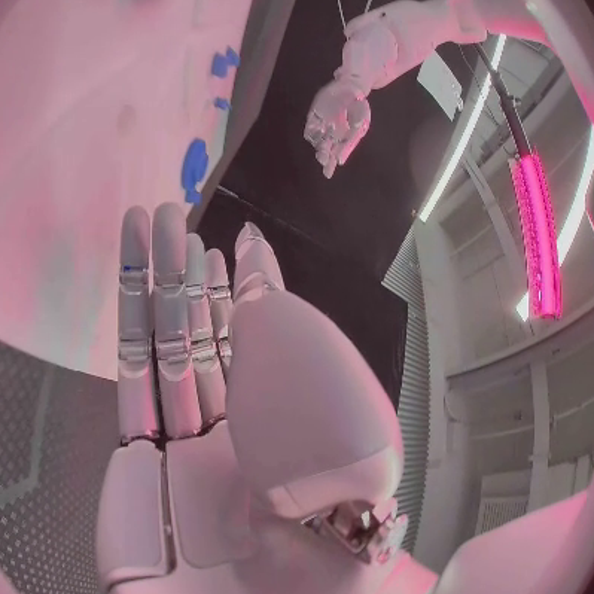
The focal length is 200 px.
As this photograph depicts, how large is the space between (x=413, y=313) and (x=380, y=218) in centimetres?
83.7

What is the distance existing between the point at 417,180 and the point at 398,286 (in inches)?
29.84

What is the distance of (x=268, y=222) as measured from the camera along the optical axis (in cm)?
105.1

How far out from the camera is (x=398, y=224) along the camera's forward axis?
3.720 feet

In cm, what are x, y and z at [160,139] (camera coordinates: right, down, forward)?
(-12.3, -11.9, 13.5)

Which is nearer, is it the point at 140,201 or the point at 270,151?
the point at 140,201

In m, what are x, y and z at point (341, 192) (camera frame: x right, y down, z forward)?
(0.250, -0.447, 1.026)

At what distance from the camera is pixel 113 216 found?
10.9cm

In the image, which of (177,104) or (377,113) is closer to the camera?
(177,104)

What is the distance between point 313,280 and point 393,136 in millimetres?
762

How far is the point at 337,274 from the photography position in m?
1.189

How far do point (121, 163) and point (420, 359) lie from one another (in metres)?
1.853

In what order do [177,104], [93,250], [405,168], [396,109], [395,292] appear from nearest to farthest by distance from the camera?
[93,250]
[177,104]
[396,109]
[405,168]
[395,292]

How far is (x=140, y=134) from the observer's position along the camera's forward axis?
0.106 m

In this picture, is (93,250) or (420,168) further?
(420,168)

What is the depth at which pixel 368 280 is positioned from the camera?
1327mm

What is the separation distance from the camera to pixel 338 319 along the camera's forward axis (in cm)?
109.8

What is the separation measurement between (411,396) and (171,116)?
1.661m

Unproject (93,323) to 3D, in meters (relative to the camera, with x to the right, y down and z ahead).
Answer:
(-0.174, 0.019, 0.114)

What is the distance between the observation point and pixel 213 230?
878 mm

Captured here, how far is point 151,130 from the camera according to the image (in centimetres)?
11.6

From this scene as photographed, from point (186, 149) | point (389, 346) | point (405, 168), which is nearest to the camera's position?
point (186, 149)

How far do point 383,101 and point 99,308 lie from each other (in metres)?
1.181
